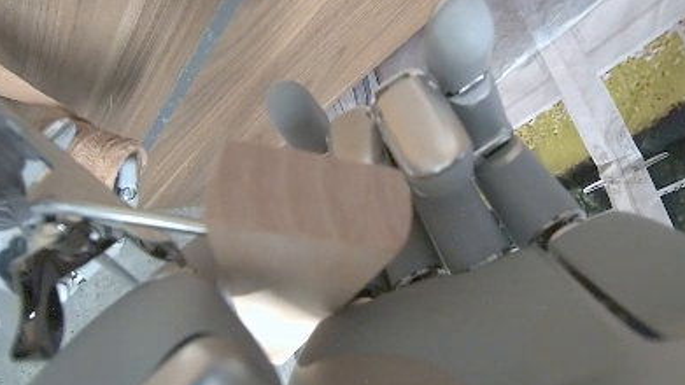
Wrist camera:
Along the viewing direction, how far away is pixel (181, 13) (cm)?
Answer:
38.7 cm
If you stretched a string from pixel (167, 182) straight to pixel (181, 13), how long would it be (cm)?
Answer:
44.4 cm
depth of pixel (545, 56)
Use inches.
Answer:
16.6 in
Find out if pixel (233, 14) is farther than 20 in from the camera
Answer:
no
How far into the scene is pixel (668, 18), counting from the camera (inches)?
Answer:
13.1 in
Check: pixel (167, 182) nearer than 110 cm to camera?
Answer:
yes
